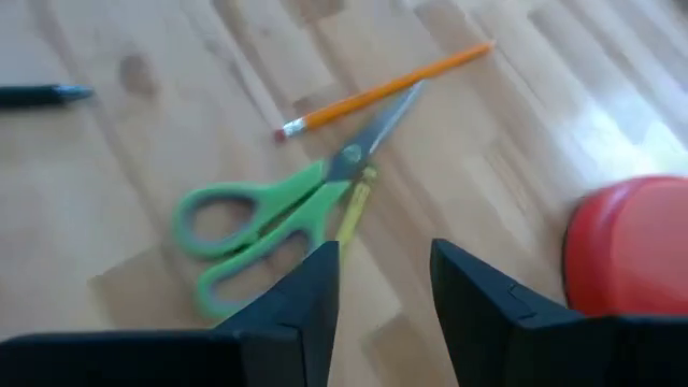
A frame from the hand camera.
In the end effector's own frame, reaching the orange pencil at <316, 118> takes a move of 3.1 cm left, 2.3 cm up and 12.6 cm forward.
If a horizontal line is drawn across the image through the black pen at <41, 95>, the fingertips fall below it.
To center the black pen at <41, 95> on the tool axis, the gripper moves 18.1 cm left and 4.0 cm up.
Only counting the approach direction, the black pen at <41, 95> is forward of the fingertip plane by 10.3 cm.
